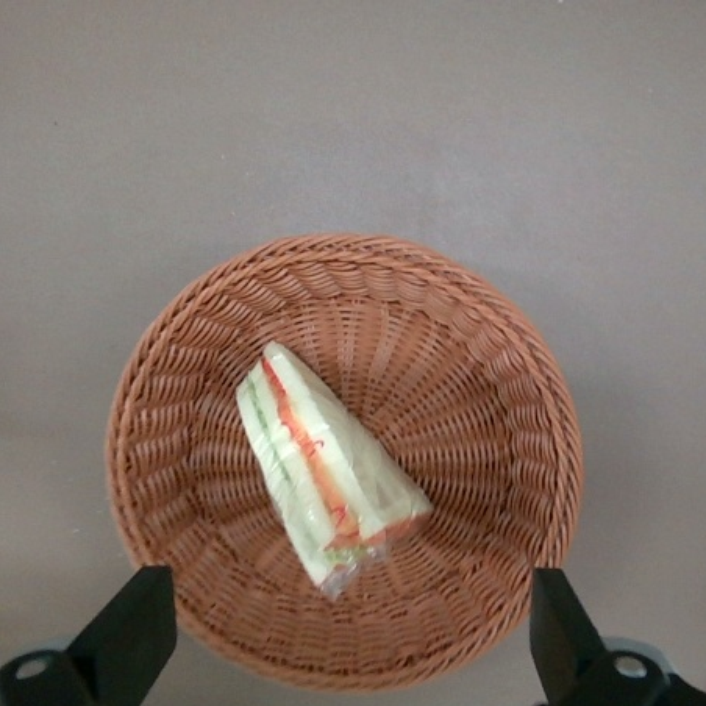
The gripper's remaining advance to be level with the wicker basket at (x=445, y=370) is 0.243 meters.
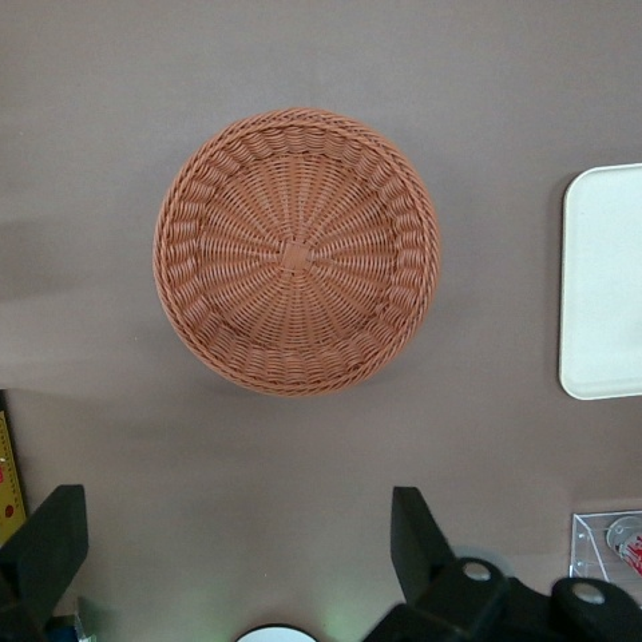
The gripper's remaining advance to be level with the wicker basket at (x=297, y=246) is 0.426 meters.
